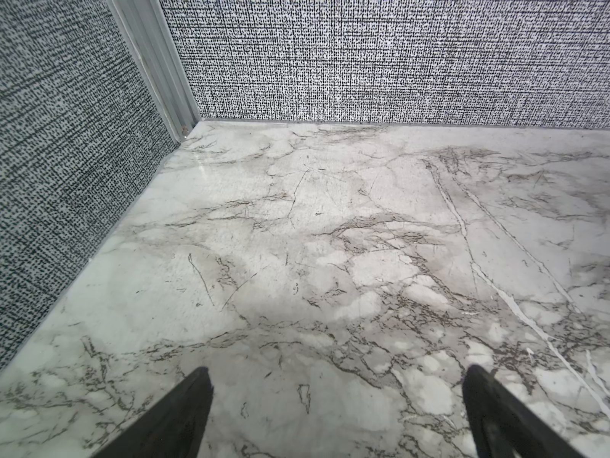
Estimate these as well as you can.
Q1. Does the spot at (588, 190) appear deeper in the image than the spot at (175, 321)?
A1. Yes.

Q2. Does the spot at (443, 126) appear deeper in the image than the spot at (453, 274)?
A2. Yes.

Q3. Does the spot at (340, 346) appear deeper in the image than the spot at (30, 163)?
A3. No.

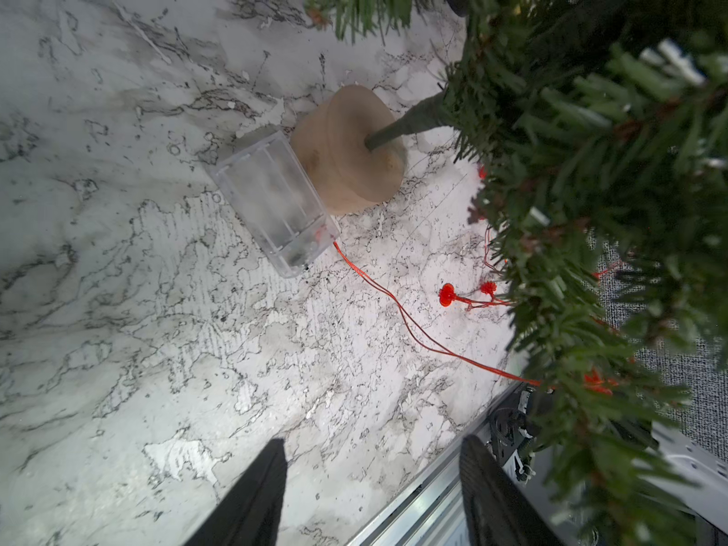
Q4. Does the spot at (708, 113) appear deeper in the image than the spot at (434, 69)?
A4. No.

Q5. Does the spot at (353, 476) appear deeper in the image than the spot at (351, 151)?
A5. Yes.

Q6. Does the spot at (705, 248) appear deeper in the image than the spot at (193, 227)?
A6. No.

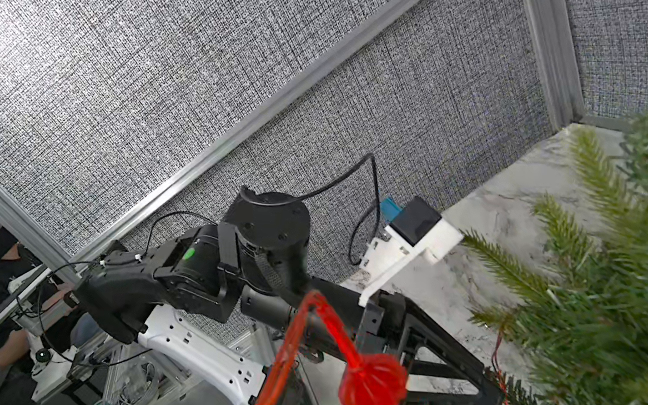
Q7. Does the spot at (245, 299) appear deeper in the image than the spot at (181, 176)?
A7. No.

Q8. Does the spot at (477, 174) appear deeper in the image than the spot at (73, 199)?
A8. Yes.

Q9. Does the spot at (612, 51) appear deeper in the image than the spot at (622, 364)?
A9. Yes.

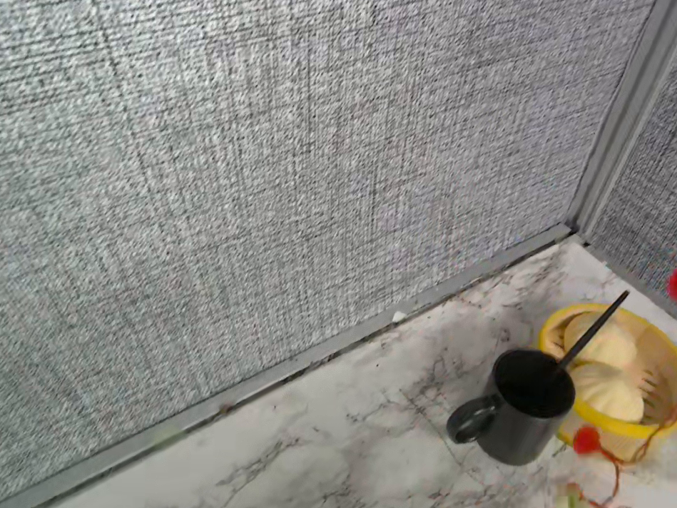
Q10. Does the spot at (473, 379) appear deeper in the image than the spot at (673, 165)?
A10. No.

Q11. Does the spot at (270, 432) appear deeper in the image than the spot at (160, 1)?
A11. Yes.

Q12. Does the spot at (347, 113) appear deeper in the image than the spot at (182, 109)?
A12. Yes.

